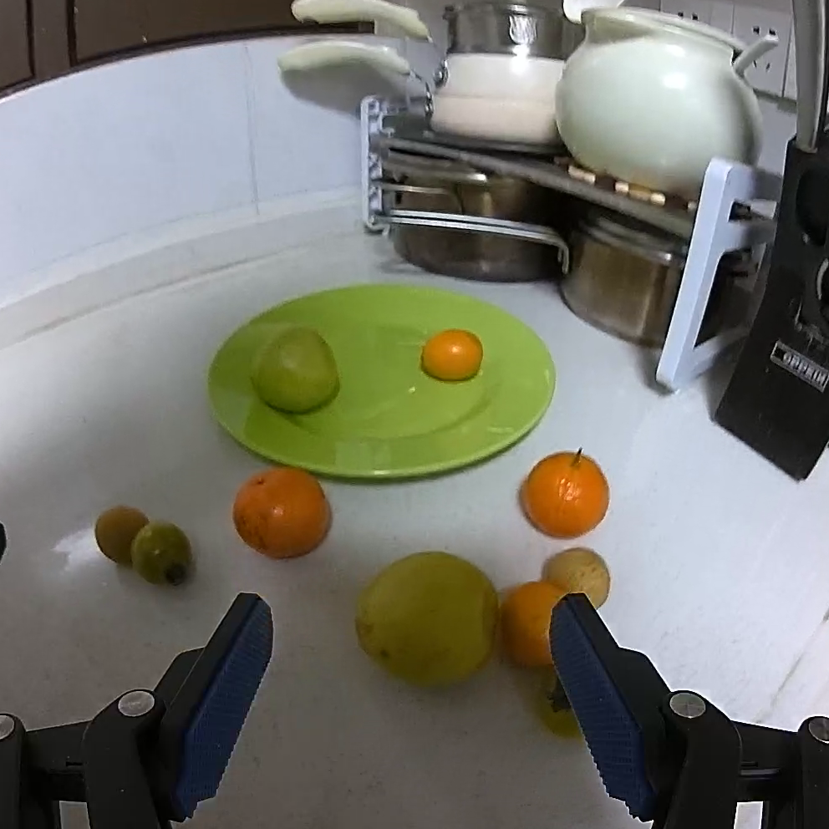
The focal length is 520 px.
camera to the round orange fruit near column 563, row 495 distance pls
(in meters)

0.222 meters

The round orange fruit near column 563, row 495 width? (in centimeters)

4.1 centimeters

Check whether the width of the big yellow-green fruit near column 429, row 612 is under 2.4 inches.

yes

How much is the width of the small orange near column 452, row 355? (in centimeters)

3.8 centimeters

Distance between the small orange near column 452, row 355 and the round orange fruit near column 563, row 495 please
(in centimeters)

12.6 centimeters

